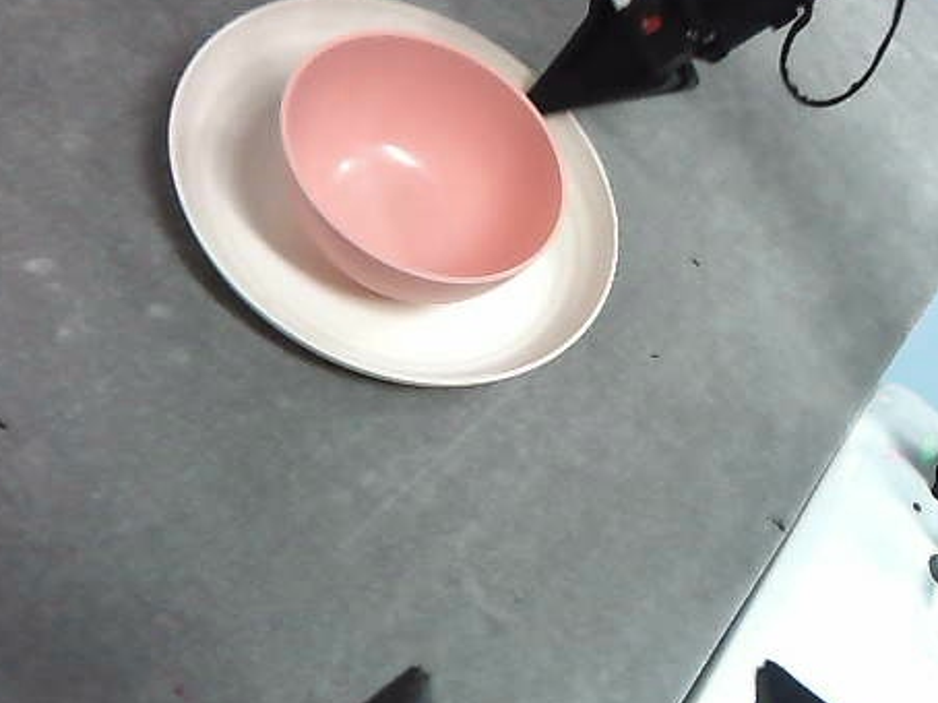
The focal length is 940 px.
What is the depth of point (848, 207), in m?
0.633
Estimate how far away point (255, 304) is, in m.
0.369
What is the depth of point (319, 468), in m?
0.370
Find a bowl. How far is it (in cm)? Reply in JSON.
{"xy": [422, 160], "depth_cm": 45.5}
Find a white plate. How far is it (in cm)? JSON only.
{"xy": [224, 149], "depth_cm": 40.4}
